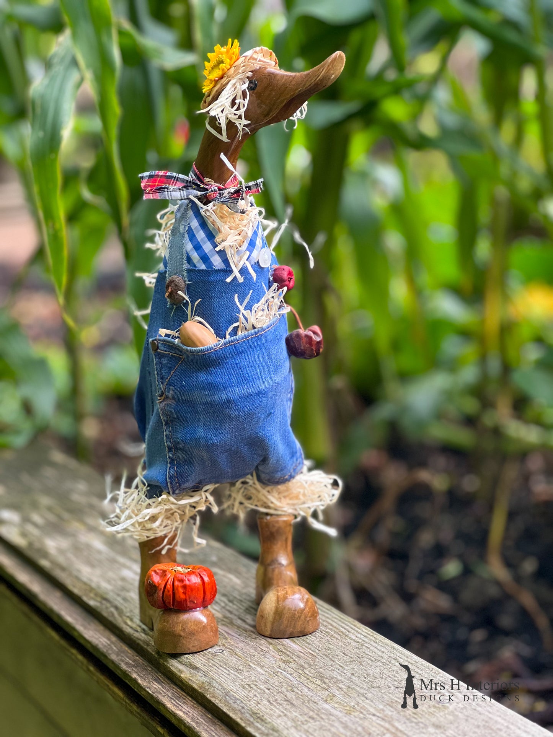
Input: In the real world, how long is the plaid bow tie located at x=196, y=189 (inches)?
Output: About 3.2 inches.
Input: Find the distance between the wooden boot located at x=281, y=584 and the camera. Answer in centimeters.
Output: Maybe 82.0 centimeters.
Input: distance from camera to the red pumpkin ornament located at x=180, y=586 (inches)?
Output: Estimated at 30.0 inches.
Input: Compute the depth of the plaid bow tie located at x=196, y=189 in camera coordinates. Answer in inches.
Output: I'd say 29.9 inches.
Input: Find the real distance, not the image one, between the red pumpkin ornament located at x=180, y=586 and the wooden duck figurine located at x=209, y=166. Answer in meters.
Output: It comes to 0.283 meters.
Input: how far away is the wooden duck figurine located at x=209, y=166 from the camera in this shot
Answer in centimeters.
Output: Close to 75.9 centimeters.
